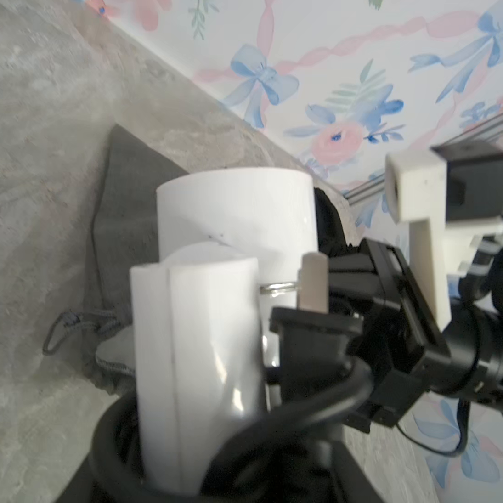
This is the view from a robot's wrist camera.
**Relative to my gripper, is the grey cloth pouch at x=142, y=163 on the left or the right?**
left

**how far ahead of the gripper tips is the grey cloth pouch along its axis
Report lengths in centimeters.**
29.1

